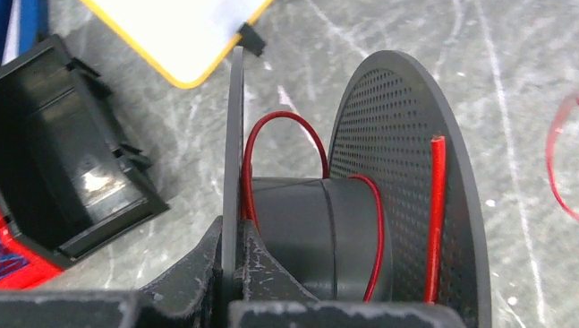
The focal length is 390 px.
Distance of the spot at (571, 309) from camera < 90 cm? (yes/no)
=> Yes
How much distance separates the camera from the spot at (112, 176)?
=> 39.1 cm
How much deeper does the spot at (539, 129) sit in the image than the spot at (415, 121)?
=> 26.2 cm
